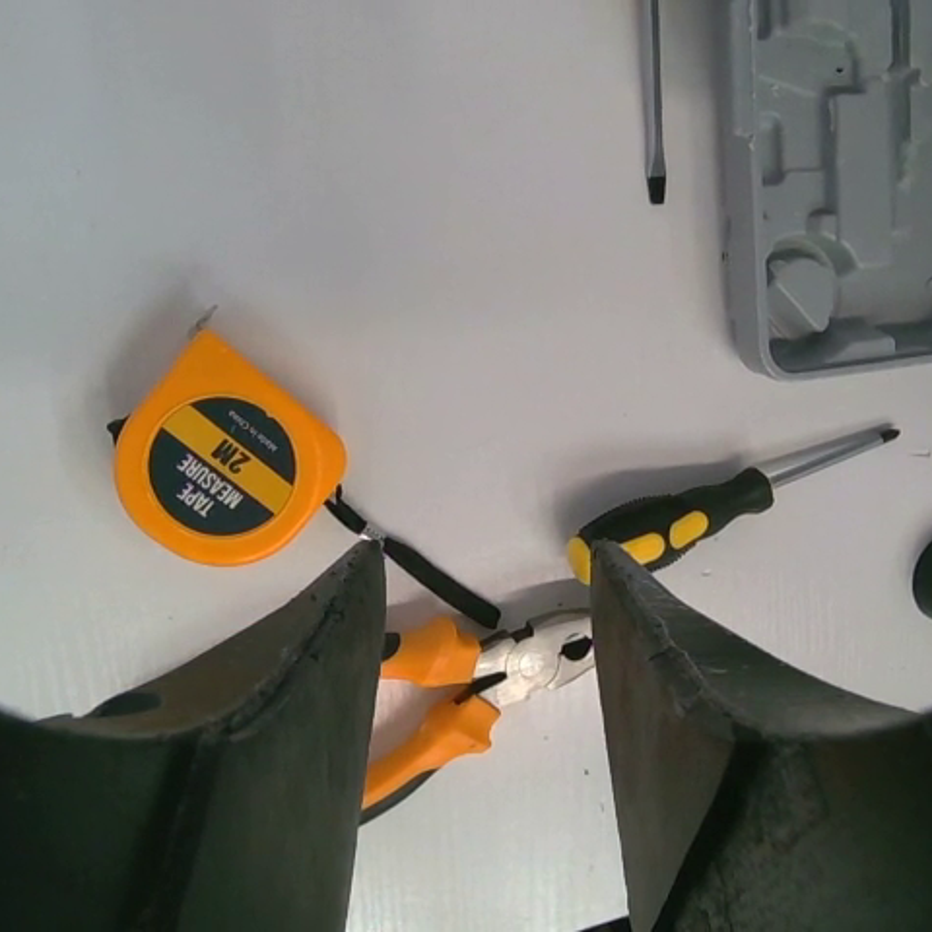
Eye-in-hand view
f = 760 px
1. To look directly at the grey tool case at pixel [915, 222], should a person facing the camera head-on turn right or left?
left
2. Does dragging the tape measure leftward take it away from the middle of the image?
yes
